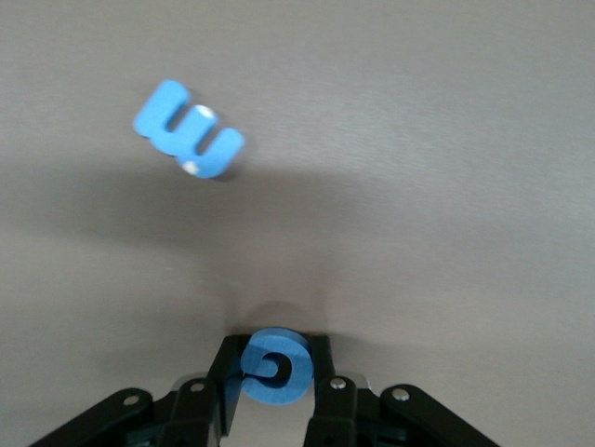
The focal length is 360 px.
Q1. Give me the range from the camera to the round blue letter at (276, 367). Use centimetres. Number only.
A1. 14.7

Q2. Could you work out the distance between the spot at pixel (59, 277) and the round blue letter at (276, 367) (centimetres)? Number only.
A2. 9.7

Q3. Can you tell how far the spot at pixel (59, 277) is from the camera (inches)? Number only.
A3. 5.8

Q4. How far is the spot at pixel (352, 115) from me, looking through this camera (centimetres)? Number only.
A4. 14.4

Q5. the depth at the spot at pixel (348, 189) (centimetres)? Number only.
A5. 14.8

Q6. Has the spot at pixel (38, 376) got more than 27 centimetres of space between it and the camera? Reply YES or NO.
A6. NO

